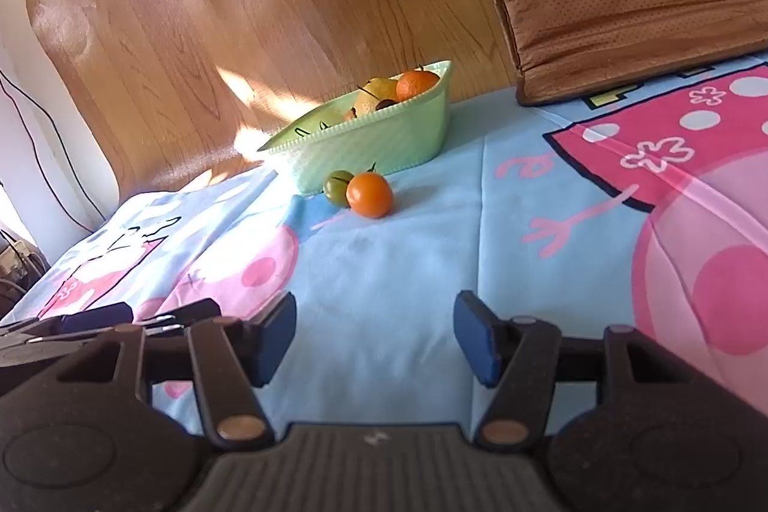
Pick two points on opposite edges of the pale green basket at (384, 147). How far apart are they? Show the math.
True size ≈ 16.0 cm
Edges: (272, 167), (449, 105)
Size in pixels = √((449 − 272)² + (167 − 105)²) = 188 px
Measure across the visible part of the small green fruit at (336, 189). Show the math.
True size ≈ 2.7 cm
Edges: (334, 205), (339, 169)
Size in pixels = √((339 − 334)² + (205 − 169)²) = 36 px
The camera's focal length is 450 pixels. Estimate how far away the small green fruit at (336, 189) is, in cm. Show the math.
Distance from the camera = focal length × true size / size in pixels = 450 × 2.7 / 36 = 33.8 cm
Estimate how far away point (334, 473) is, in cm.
4.8
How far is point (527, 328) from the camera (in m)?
0.090
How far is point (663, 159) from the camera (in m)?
0.208
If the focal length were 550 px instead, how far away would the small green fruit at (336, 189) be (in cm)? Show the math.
Distance from the camera = focal length × true size / size in pixels = 550 × 2.7 / 36 = 41.2 cm
